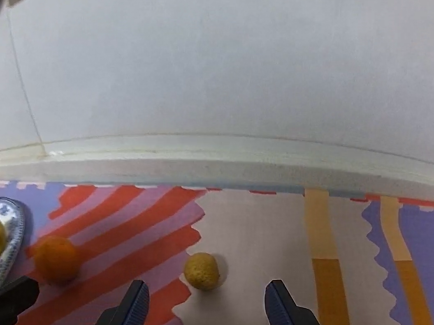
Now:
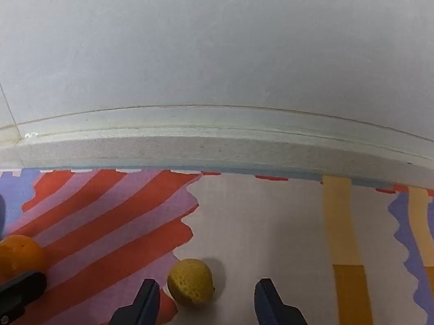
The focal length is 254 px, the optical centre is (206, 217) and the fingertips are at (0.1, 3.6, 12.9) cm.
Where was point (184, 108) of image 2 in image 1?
[192, 136]
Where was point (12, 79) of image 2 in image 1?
[40, 102]
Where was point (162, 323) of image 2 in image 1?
[178, 303]
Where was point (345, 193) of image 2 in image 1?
[324, 203]
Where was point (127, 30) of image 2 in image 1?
[147, 71]
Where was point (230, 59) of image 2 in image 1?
[231, 98]
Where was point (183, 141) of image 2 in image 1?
[192, 163]
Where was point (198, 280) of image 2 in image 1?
[207, 266]
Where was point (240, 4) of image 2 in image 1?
[239, 53]
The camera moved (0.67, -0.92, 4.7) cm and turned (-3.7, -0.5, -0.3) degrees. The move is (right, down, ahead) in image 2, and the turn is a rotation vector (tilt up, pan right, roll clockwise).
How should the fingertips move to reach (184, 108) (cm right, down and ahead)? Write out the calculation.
In image 1: (192, 136)
Lens distortion: too large to triangulate
Estimated depth ≈ 18.4 cm
Right of the camera ≈ -1.7 cm
Down from the camera ≈ -8.5 cm
From the fingertips = (right, down, depth) - fingertips = (-1.7, -8.5, 18.4) - (0.1, 3.6, 12.9) = (-1.8, -12.1, 5.5) cm
Between the fingers? no
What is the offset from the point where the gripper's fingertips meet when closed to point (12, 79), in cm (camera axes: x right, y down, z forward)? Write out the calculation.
In image 1: (40, 102)
Lens distortion: too large to triangulate
Estimated depth ≈ 16.7 cm
Right of the camera ≈ -19.3 cm
Down from the camera ≈ -13.7 cm
From the fingertips = (right, down, depth) - fingertips = (-19.3, -13.7, 16.7) - (0.1, 3.6, 12.9) = (-19.4, -17.3, 3.8) cm
Between the fingers? no
